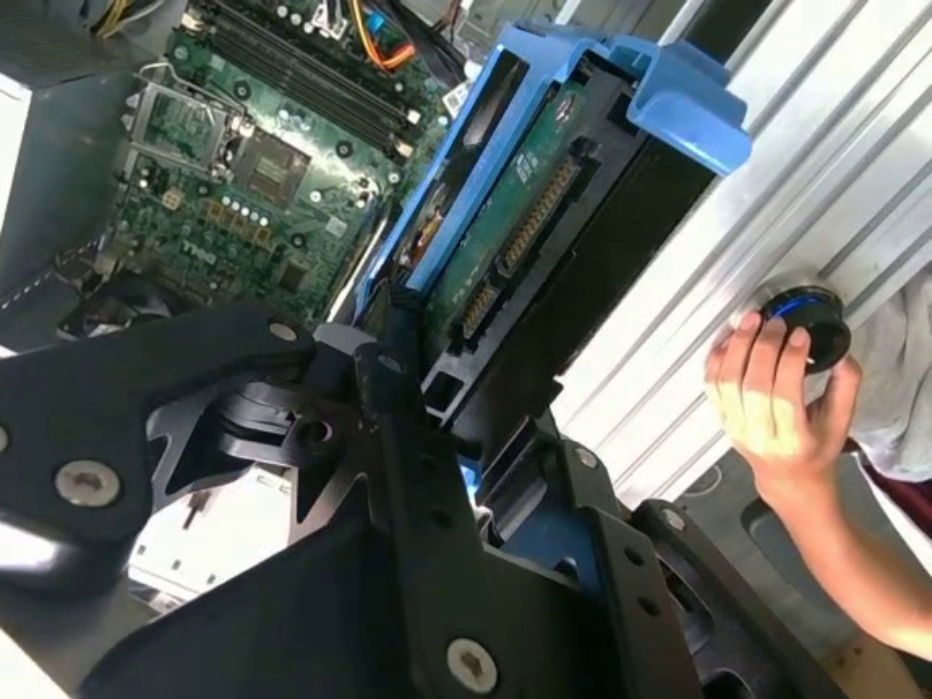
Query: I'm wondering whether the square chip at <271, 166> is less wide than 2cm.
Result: Nope.
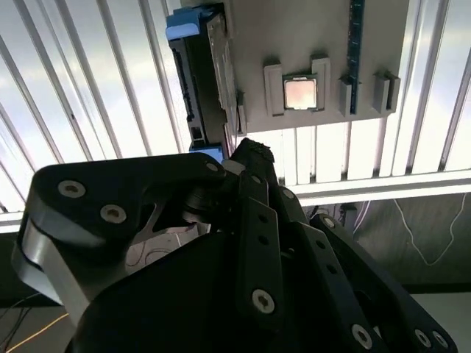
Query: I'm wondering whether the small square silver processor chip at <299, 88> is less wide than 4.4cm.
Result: Yep.
